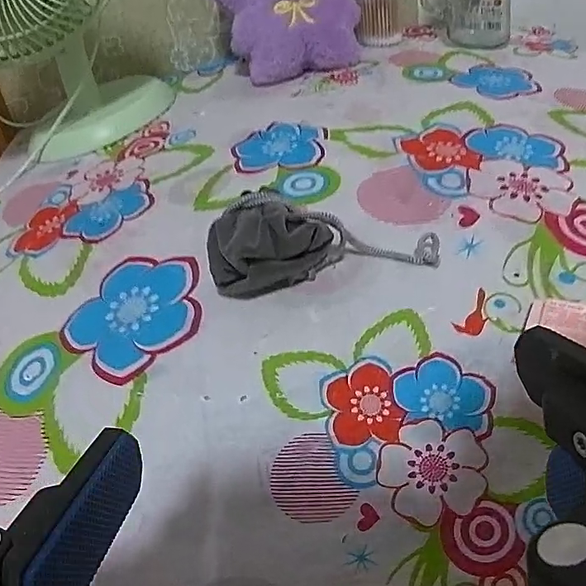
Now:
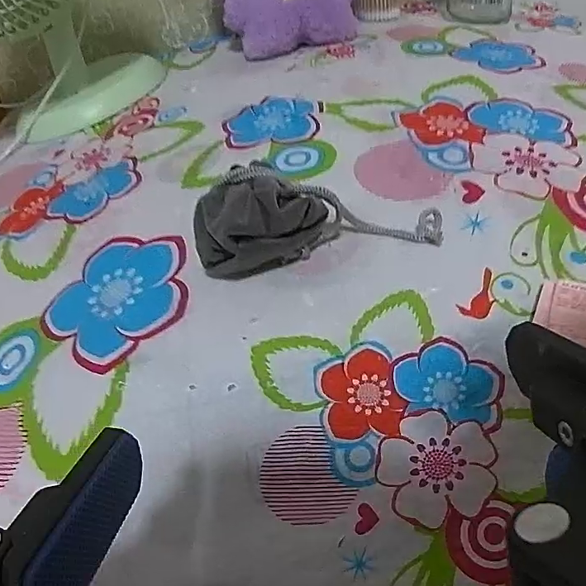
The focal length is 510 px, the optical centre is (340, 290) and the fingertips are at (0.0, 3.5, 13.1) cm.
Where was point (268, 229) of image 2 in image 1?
[277, 252]
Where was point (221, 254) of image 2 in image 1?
[234, 275]
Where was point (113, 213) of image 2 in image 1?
[128, 234]
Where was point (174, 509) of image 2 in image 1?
[187, 509]
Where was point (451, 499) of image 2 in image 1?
[446, 499]
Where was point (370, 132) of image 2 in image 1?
[372, 158]
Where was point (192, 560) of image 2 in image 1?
[205, 556]
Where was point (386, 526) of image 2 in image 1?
[386, 524]
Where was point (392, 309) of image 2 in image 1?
[392, 327]
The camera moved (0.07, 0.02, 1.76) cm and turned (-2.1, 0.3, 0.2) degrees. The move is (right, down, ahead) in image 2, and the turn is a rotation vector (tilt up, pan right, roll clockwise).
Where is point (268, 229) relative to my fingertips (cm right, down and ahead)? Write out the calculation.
In image 1: (277, 252)
Lens distortion: small
Corrected for the turn = (277, 252) rotated by (2.1, -0.3, -0.2) degrees = (274, 233)
Disparity in x = 274 - 268 = 6 px, too small to triangulate
Depth by eye ≈ 22.4 cm
Right of the camera = (x - centre x) · depth / focal length = (268 - 340) · 22.4 / 510 = -3.2 cm
Down from the camera = (y - centre y) · depth / focal length = (229 - 290) · 22.4 / 510 = -2.7 cm
From the fingertips = (right, down, depth) - fingertips = (-3.2, -2.7, 22.4) - (0.0, 3.5, 13.1) = (-3.2, -6.2, 9.3) cm
If I closed now, would that point be between the fingertips? no
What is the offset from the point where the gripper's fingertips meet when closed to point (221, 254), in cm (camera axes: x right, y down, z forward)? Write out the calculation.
In image 1: (234, 275)
Lens distortion: small
Corrected for the turn = (234, 275) rotated by (2.1, -0.3, -0.2) degrees = (231, 257)
Disparity in x = 231 - 221 = 10 px
Pixels from centre = 231 - 340 = -109 px
Depth = (focal length · move right - pixels from centre · move ahead) / disparity = (510 · 0.07 - (-109) · 1.76) / 10 = (35.7 - (-191.84)) / 10 = 227.54 / 10 = 22.8 cm
Right of the camera = (x - centre x) · depth / focal length = (221 - 340) · 22.8 / 510 = -5.3 cm
Down from the camera = (y - centre y) · depth / focal length = (254 - 290) · 22.8 / 510 = -1.6 cm
From the fingertips = (right, down, depth) - fingertips = (-5.3, -1.6, 22.8) - (0.0, 3.5, 13.1) = (-5.3, -5.1, 9.7) cm
If I closed now, would that point be between the fingertips? no
